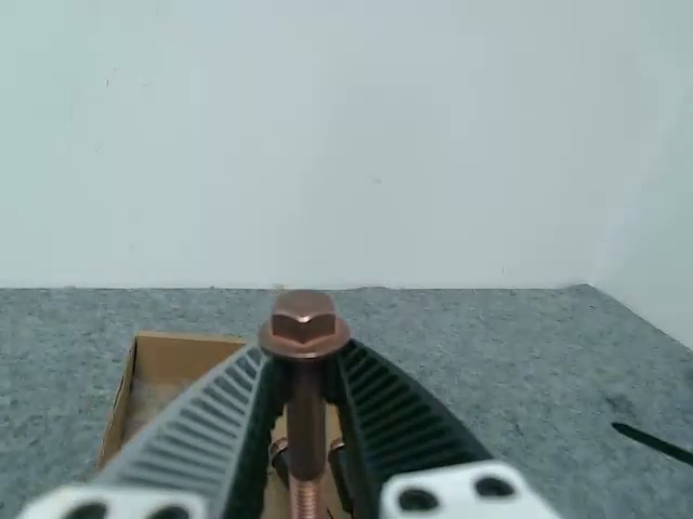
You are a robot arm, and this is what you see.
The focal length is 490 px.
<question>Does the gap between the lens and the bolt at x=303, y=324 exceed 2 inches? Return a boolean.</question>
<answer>true</answer>
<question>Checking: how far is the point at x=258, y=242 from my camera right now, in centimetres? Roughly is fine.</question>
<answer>It's roughly 51 centimetres from the lens.</answer>
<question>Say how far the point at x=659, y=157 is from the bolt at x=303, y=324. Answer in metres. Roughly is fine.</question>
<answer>roughly 0.65 metres</answer>
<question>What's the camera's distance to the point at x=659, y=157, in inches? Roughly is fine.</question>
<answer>Approximately 24 inches.</answer>
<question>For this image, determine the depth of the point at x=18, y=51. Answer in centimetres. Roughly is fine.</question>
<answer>Around 36 centimetres.</answer>
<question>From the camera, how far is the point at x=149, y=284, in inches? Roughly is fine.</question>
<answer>Its depth is about 19 inches.</answer>
